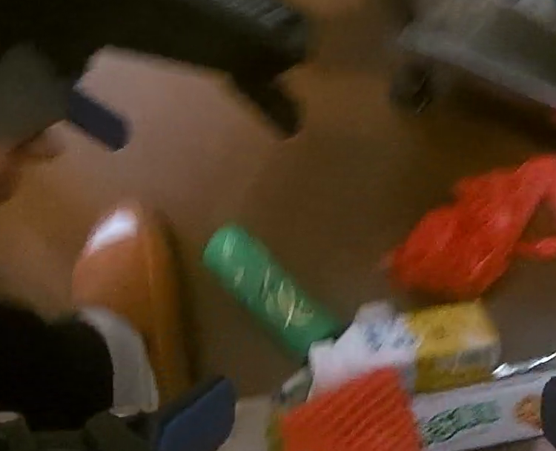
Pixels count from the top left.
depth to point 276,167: 22.4 inches
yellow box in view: Yes
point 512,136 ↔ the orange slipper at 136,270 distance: 14.8 inches
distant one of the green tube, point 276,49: The green tube
